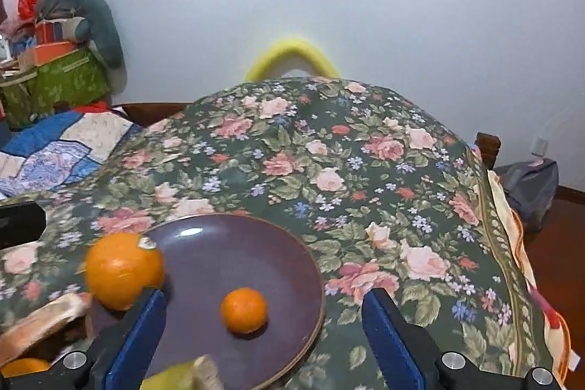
(1) Which side of the large orange near (125, 269) is the small tangerine near (244, 309) on, left or right?
Solution: Right
(2) Would shifting the small tangerine near (244, 309) to the right, in the camera's view, reduce its clearance from the large orange near (125, 269)?
Solution: No
